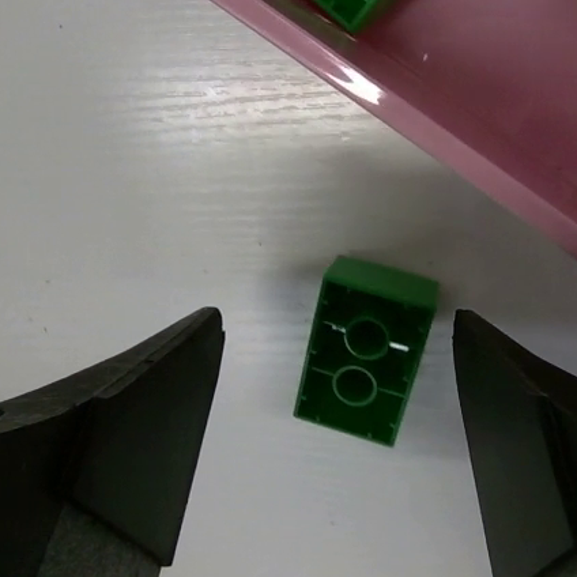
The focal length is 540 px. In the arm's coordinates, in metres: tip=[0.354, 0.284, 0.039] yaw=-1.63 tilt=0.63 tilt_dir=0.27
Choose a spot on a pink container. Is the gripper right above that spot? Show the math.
Pink container: at (521, 109)
Going straight down, the gripper lands at: (337, 320)
Offset right in the image ≈ 0.046 m
Offset up in the image ≈ 0.057 m
Image right, in the arm's axes = (cos(yaw), sin(yaw)) = (cos(-1.63), sin(-1.63)) = (-0.059, -0.998)
Image up, in the arm's axes = (-sin(yaw), cos(yaw)) = (0.998, -0.059)
Move = offset right × image right + offset up × image up = 0.046 × (-0.059, -0.998) + 0.057 × (0.998, -0.059) = (0.054, -0.049) m
Goal = tip + move = (0.354, 0.284) + (0.054, -0.049) = (0.408, 0.235) m
Distance to move = √(0.054² + (-0.049)²) = 0.073 m
Lined up (within 0.02 m)? 0.073 ≥ 0.02, so no
